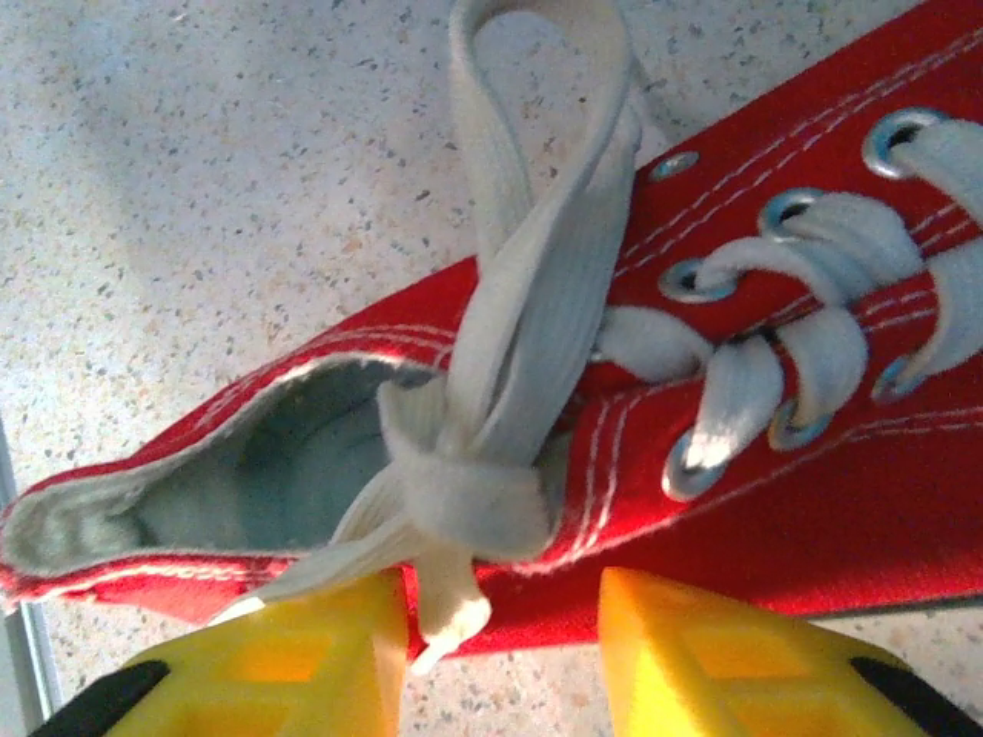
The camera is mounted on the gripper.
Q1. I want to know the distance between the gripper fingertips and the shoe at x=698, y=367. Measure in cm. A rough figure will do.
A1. 5 cm

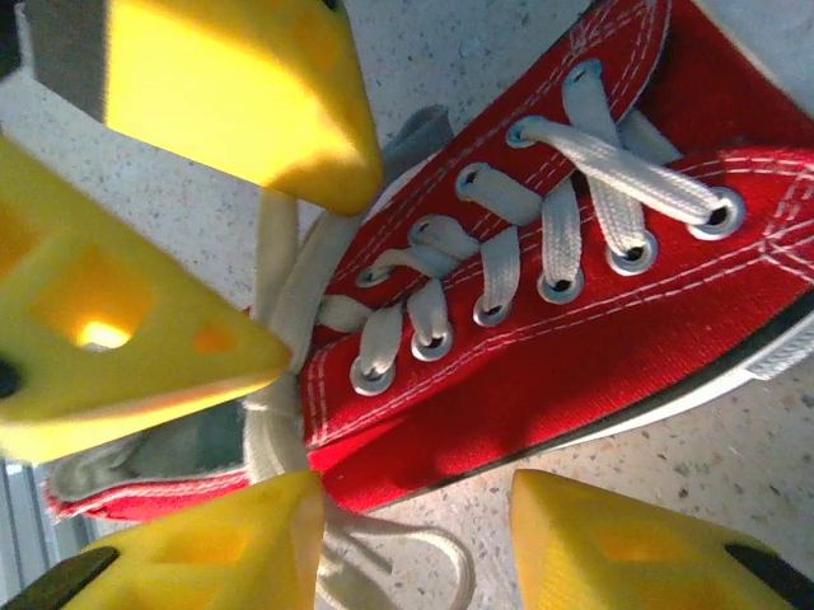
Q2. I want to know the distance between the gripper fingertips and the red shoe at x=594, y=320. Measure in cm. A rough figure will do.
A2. 5 cm

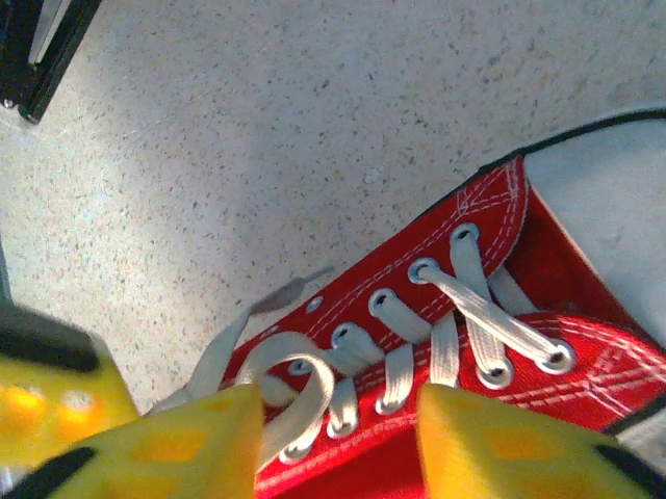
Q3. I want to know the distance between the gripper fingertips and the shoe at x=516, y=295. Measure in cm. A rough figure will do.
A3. 6 cm

